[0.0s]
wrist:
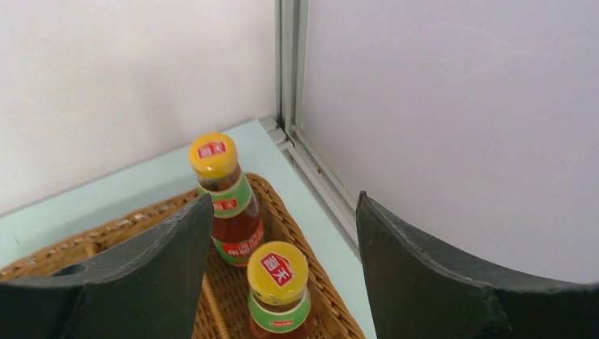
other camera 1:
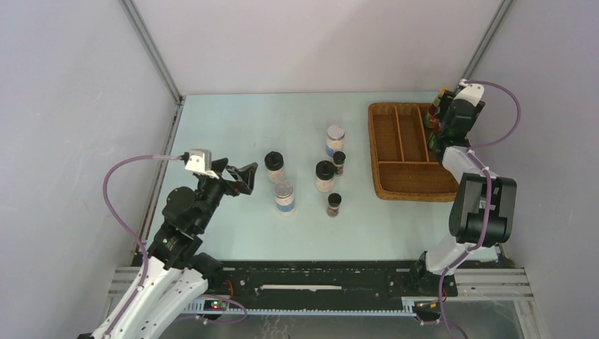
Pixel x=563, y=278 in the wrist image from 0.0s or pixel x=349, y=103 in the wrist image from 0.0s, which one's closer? Measured from the camera, the closer of pixel x=349, y=103 in the wrist image from 0.0s and pixel x=563, y=278 in the wrist image from 0.0s is pixel x=563, y=278 in the wrist image from 0.0s.
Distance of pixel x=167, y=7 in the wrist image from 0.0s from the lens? In camera coordinates, pixel x=167, y=7 in the wrist image from 0.0s has a depth of 35.0cm.
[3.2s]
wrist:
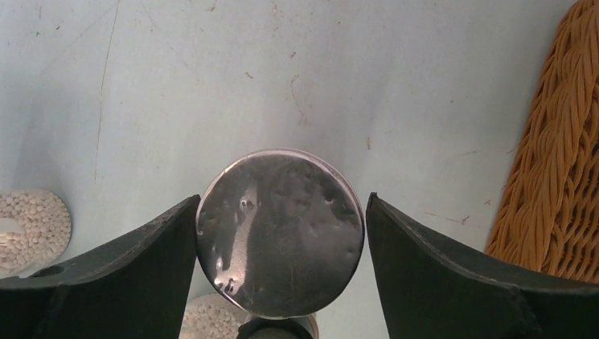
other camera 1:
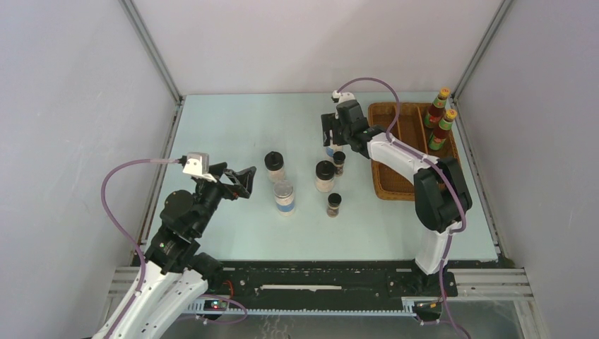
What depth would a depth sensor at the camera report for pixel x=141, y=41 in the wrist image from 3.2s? The estimated depth of pixel x=141, y=41 in the wrist image from 3.2s from the camera is 27.2cm.
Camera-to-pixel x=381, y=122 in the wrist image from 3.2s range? Pixel x=381, y=122 in the wrist image from 3.2s is at a depth of 25.9cm.
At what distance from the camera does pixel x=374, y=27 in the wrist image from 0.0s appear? Measured from the camera, pixel x=374, y=27 in the wrist image from 0.0s is 32.2cm away.
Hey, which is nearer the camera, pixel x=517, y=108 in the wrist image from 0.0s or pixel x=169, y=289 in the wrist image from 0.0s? Out of pixel x=517, y=108 in the wrist image from 0.0s and pixel x=169, y=289 in the wrist image from 0.0s, closest to the camera is pixel x=169, y=289 in the wrist image from 0.0s.
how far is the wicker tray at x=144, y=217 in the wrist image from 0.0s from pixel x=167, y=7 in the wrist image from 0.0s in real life The direct distance between pixel x=167, y=7 in the wrist image from 0.0s and the wicker tray at x=144, y=217 in the wrist image from 0.0s works out to 22.0cm.
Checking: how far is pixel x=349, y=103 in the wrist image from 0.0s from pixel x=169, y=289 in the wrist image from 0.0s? Pixel x=349, y=103 in the wrist image from 0.0s and pixel x=169, y=289 in the wrist image from 0.0s sit about 35.3cm from each other.
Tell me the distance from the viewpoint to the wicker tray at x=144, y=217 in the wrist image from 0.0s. Measured from the camera, the wicker tray at x=144, y=217 in the wrist image from 0.0s is 35.4cm away.
